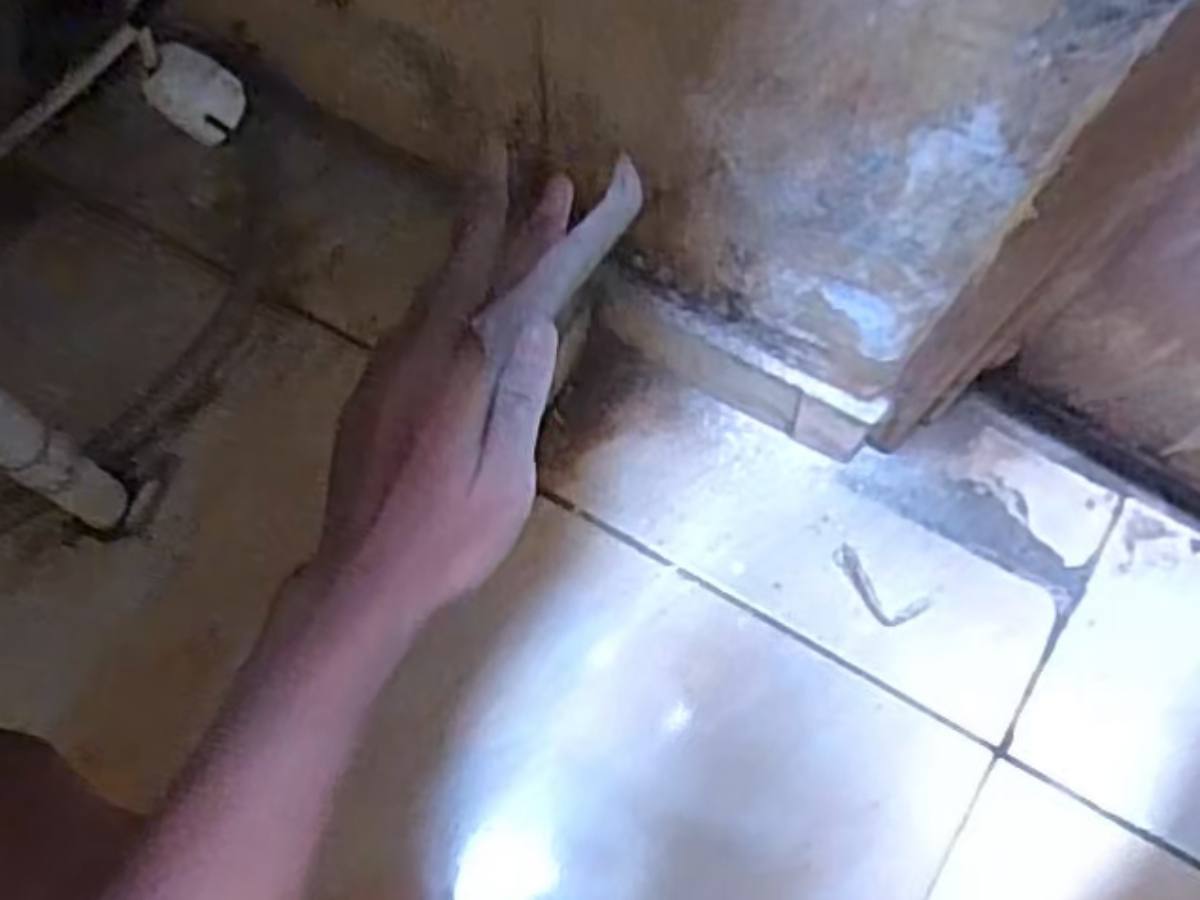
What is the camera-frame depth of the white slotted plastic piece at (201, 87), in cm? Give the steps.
Edges: (154, 66), (240, 123)
Real size across the line of sight ~ 4.9 cm
Size in pixels = sqrt((240 - 154)**2 + (123 - 66)**2) = 103 px
Focal length ~ 1170 px
Distance from the camera = focal length * real size / size in pixels = 1170 * 4.9 / 103 = 55.7 cm
